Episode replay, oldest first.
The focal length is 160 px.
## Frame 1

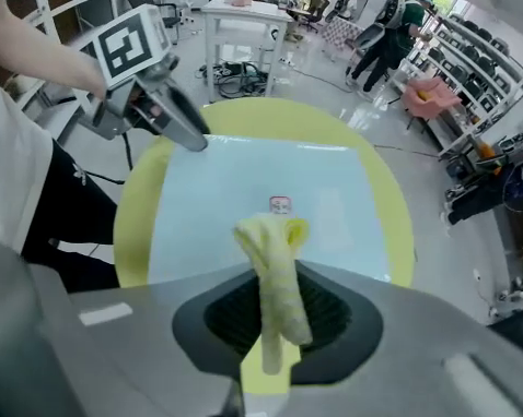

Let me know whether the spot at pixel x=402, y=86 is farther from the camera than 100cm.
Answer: yes
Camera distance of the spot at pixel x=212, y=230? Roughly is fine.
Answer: approx. 20cm
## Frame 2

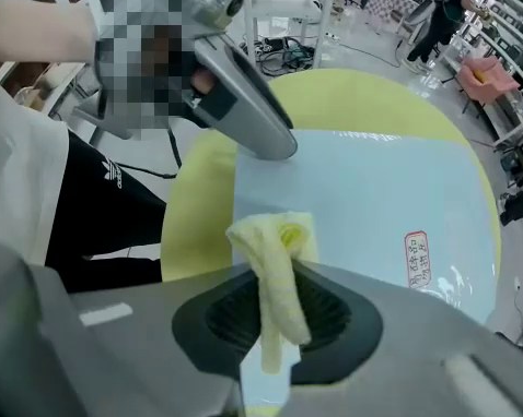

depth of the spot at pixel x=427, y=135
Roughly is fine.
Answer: approx. 19cm
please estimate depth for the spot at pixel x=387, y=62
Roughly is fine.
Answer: approx. 119cm
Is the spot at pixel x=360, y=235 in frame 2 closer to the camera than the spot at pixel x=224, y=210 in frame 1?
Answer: yes
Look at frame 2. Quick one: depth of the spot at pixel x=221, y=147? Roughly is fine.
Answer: approx. 20cm
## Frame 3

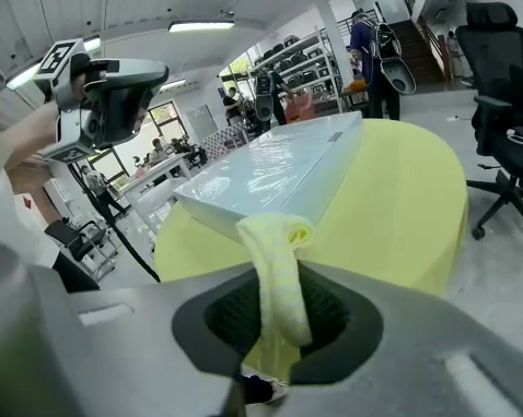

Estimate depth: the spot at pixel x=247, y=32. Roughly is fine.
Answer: approx. 254cm
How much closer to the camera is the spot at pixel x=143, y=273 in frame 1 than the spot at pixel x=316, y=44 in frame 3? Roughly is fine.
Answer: 200cm
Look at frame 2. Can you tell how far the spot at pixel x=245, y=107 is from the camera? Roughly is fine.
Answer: approx. 9cm
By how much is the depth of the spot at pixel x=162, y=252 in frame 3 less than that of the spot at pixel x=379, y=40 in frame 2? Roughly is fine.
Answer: 106cm
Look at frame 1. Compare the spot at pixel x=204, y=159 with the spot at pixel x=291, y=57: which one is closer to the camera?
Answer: the spot at pixel x=204, y=159
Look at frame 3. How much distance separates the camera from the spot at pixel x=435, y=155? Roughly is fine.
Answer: approx. 16cm
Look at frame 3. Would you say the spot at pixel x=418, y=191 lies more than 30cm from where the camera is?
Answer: no
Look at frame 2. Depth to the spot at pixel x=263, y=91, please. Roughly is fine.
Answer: approx. 13cm
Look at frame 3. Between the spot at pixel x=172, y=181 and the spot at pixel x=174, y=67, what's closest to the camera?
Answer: the spot at pixel x=172, y=181
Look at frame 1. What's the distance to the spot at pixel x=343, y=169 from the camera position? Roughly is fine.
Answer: approx. 25cm
